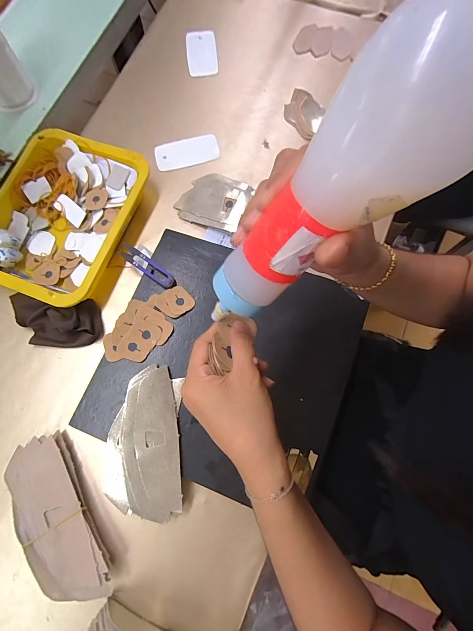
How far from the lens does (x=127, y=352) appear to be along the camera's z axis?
372 mm

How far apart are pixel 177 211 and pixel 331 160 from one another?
0.360m

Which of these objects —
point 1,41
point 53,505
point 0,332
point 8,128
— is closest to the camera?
point 53,505

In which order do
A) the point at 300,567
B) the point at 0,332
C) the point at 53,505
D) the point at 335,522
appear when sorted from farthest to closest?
1. the point at 0,332
2. the point at 335,522
3. the point at 53,505
4. the point at 300,567

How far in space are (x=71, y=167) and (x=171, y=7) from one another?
0.393 m

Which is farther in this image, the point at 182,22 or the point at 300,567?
the point at 182,22

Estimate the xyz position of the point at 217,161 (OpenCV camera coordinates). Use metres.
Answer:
(-0.033, -0.241, 0.503)

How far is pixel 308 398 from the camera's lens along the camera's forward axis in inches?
14.31

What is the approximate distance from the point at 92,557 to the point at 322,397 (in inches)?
12.82

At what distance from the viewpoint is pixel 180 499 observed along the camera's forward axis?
1.048ft

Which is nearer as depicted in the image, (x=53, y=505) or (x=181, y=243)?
(x=53, y=505)

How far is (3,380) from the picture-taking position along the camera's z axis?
1.254ft

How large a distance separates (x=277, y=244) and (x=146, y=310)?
0.258 m

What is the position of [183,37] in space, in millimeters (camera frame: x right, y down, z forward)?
(-101, -496, 591)

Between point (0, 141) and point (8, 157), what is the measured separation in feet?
0.245

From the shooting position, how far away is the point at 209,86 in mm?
558

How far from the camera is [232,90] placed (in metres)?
0.553

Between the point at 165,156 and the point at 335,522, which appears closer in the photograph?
the point at 335,522

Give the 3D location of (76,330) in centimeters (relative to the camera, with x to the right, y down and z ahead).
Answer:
(-22.3, 2.4, 39.7)

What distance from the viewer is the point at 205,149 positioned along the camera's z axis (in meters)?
0.509

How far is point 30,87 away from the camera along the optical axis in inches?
19.81

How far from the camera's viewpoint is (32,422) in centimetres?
36.3

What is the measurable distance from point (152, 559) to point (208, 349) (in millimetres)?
289
